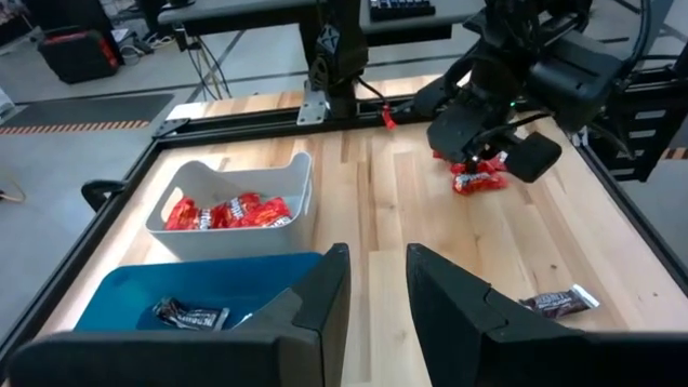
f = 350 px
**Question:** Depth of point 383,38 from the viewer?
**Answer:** Close to 88.3 centimeters.

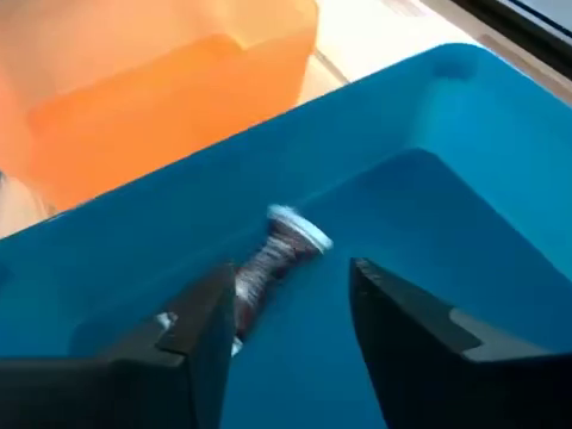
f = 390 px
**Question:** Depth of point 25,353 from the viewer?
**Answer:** Close to 14.8 centimeters.

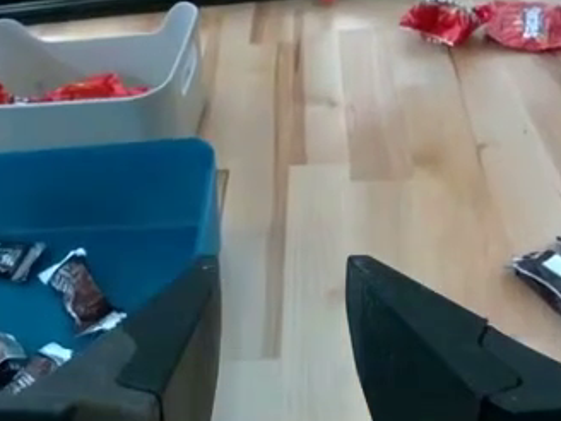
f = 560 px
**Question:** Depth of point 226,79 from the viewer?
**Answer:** Close to 49.7 centimeters.

